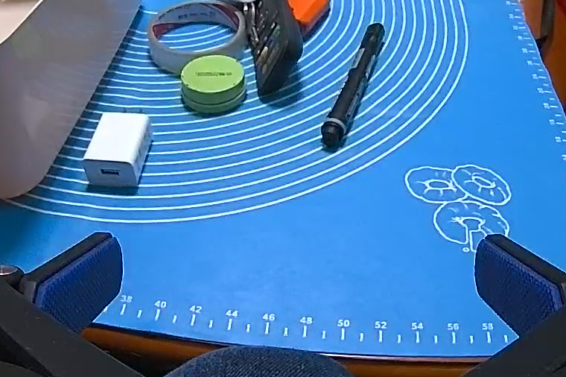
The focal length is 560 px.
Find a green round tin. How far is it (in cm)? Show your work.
Position in the image: (214, 82)
Opposite edges: (180, 89), (244, 82)
Span in the image = √((244 - 180)² + (89 - 82)²) = 64 px
True span ≈ 4.9 cm
Depth = focal length · true span / span in the image = 560 · 4.9 / 64 = 42.9 cm
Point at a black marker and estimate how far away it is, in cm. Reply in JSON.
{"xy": [355, 84], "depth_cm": 42.1}
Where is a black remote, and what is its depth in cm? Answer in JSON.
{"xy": [275, 36], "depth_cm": 42.7}
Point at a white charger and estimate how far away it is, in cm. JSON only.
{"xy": [117, 159], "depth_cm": 34.2}
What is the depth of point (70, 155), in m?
0.37
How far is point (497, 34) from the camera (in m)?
0.51
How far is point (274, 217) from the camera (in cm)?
34.1
